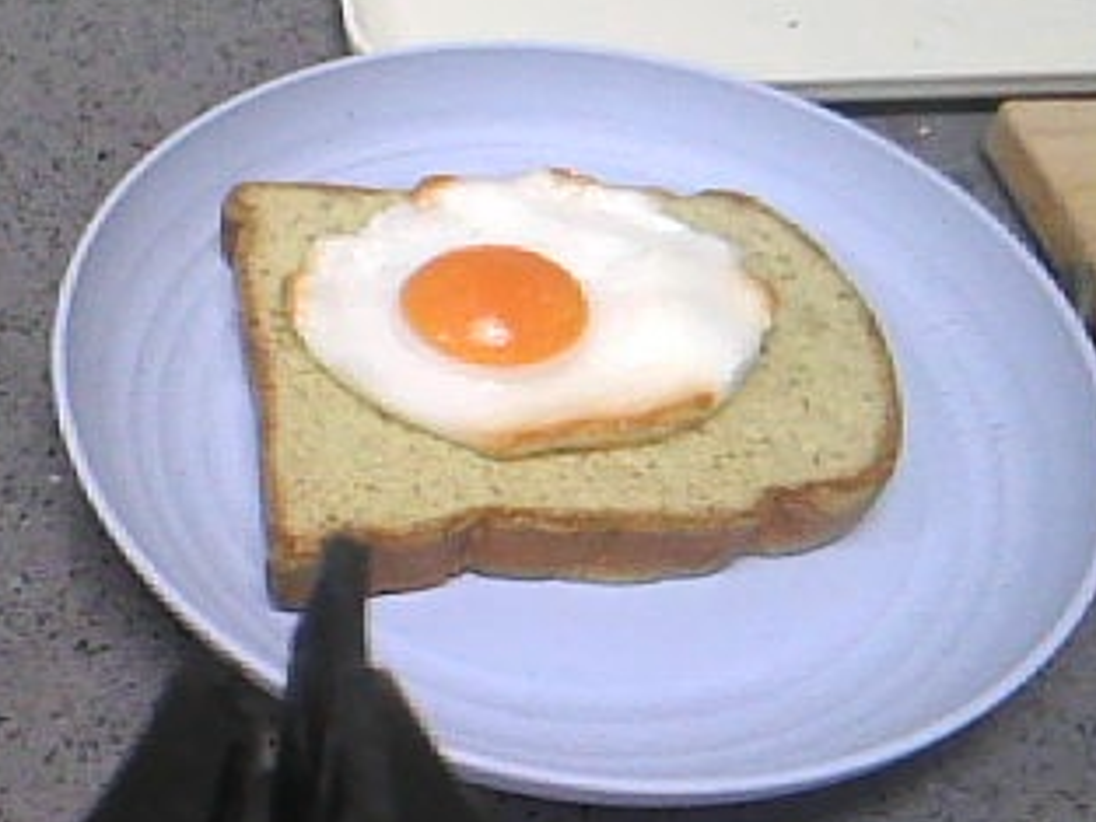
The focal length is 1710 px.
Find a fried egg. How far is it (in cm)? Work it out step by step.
Location: (544, 309)
Edges: (296, 327), (768, 297)
Apparent size = sqrt((768 - 296)^2 + (327 - 297)^2) = 473 px
Actual size: about 10.4 cm
Distance = focal length * actual size / apparent size = 1710 * 10.4 / 473 = 37.6 cm
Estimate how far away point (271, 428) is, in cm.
36.1
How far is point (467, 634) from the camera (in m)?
0.35
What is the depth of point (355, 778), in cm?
10.1
